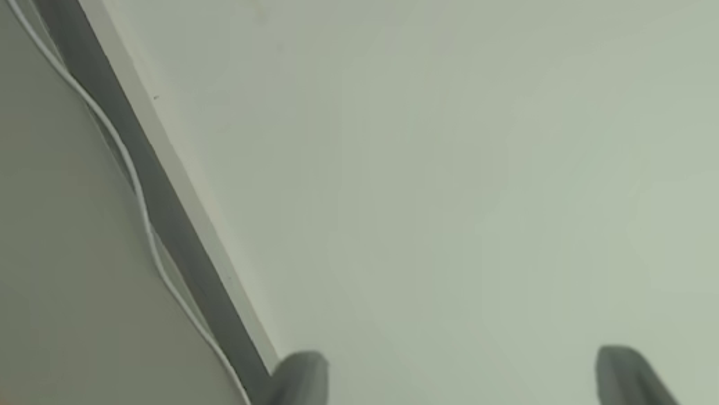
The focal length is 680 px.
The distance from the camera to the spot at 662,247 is 0.643m.
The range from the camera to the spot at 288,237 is 0.778m.
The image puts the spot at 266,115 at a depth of 0.726m.
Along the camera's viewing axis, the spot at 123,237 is 0.762m out.
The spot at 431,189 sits 0.700m from the camera.
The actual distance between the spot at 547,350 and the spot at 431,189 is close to 0.227m.
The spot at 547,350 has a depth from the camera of 0.730m.
